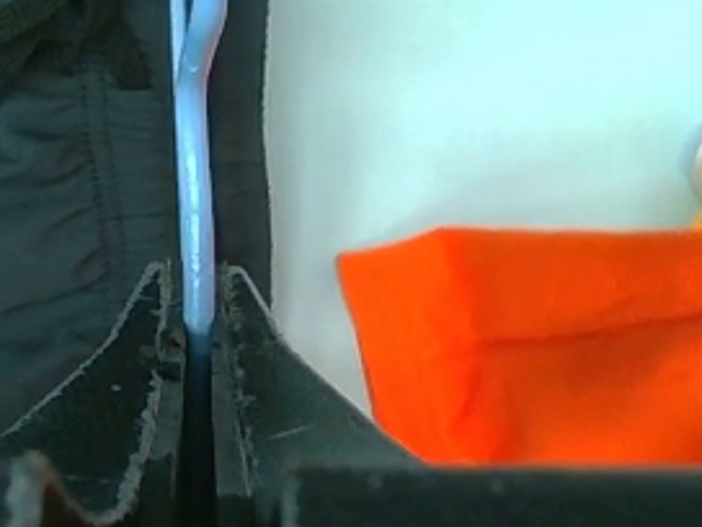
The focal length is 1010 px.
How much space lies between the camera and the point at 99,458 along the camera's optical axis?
0.266 ft

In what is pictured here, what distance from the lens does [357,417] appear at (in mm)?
94

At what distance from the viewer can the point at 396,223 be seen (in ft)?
1.36

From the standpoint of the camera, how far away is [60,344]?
0.991 ft

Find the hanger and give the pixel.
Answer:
[197, 166]

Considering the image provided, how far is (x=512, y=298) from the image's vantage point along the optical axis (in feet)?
1.10

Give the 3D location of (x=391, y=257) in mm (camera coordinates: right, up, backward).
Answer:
(14, 3, -396)

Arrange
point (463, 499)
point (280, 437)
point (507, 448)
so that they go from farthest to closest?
1. point (507, 448)
2. point (280, 437)
3. point (463, 499)

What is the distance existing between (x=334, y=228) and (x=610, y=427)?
0.480 ft

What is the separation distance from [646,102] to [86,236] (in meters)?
0.27

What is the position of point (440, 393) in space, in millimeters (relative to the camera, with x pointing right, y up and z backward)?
(32, -49, -397)

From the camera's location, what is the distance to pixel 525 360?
332 mm

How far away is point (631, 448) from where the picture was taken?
292 millimetres

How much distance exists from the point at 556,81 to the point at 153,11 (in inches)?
8.37

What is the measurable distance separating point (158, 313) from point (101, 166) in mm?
189

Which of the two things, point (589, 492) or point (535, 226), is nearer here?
point (589, 492)

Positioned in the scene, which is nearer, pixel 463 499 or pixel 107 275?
pixel 463 499

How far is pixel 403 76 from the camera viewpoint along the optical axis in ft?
1.39
